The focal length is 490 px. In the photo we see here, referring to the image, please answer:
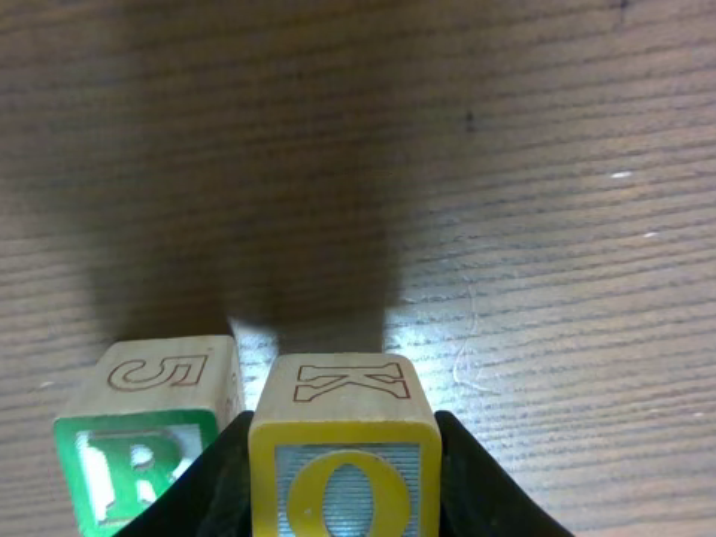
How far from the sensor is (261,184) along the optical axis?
0.342ft

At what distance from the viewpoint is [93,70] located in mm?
93

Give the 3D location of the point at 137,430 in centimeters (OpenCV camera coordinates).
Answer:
(-4.1, 3.0, 8.8)

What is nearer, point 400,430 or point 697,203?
point 400,430

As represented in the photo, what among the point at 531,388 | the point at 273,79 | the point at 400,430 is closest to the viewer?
the point at 400,430

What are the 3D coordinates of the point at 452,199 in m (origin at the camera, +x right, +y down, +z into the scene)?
(0.021, -0.016, 0.110)

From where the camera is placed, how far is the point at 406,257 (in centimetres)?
11.3

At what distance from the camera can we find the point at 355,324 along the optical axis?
0.117 m

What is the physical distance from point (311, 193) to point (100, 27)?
2.04 inches

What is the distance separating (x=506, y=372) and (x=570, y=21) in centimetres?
8.2

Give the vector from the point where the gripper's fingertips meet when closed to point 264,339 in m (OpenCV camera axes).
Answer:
(-0.018, -0.017, 0.021)

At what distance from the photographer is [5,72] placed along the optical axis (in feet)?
0.299

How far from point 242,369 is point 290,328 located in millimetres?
16

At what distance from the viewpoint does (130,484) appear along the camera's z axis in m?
0.091

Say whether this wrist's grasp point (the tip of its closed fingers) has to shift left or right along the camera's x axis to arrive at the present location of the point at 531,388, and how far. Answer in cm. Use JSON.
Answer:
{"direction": "right", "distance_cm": 5.1}

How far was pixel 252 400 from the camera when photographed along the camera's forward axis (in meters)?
0.121

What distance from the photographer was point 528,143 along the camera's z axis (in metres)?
0.108

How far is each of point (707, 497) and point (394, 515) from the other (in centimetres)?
12.7

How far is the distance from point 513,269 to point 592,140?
0.033 meters

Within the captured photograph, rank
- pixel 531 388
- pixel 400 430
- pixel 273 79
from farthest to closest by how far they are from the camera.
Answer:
1. pixel 531 388
2. pixel 273 79
3. pixel 400 430

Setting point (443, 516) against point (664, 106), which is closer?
point (443, 516)

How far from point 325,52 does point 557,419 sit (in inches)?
4.33

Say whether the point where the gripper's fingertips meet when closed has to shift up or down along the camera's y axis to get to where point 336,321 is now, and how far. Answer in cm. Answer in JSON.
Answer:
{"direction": "up", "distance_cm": 2.1}

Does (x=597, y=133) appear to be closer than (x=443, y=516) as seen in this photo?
No

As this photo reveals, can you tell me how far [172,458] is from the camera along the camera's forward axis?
90 mm

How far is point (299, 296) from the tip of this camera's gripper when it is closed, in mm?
34

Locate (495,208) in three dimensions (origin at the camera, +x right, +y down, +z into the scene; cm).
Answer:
(3.1, -1.4, 11.2)
